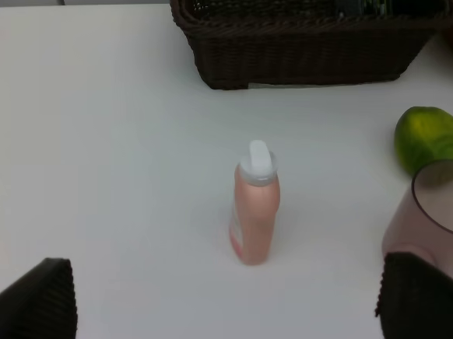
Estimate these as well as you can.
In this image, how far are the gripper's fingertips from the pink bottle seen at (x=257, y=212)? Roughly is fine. 22 cm
